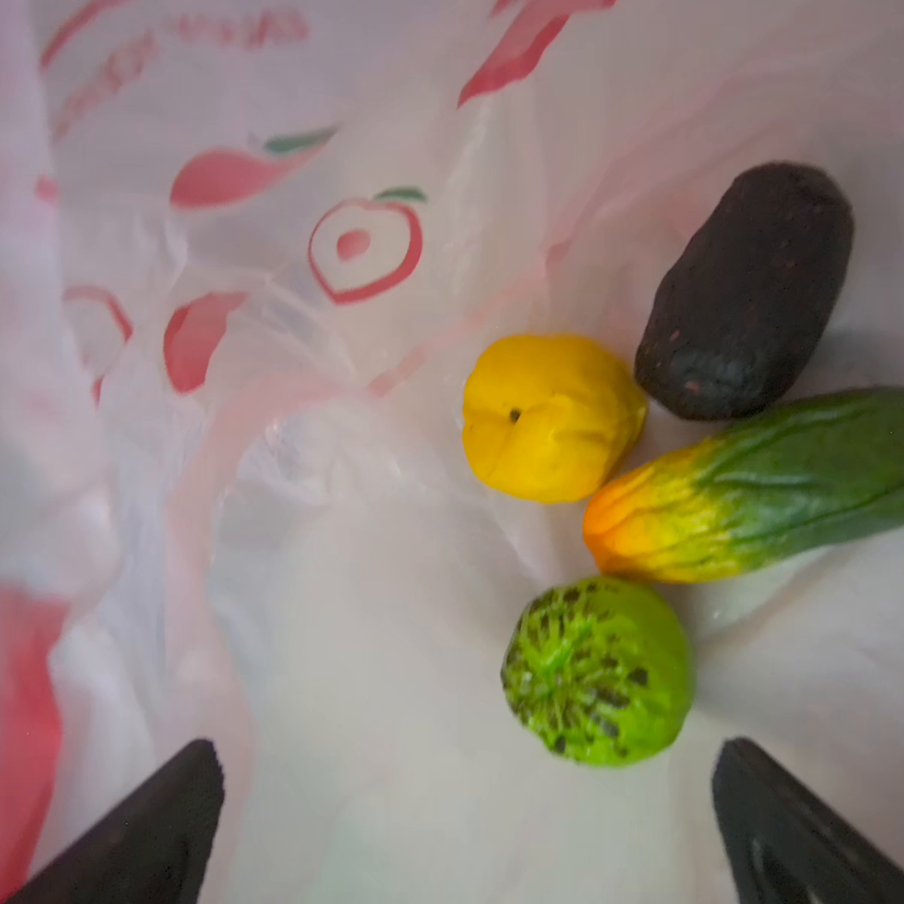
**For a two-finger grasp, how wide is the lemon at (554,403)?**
0.077 meters.

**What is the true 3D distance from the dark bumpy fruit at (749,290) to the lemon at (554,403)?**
0.074 meters.

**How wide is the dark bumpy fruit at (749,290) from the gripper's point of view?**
0.053 meters.

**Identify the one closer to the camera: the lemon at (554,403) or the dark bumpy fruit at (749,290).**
The dark bumpy fruit.

